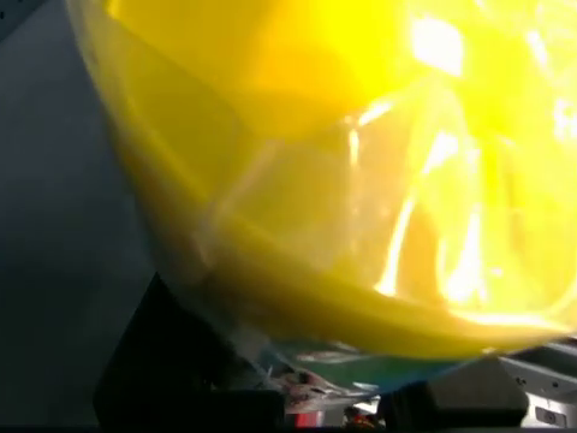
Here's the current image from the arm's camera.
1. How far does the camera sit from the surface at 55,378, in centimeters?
About 19.2 cm
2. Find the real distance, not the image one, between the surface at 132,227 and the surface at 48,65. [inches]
About 6.4 in
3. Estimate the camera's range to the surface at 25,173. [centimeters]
About 24.3 cm
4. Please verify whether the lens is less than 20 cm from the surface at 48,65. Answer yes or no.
No
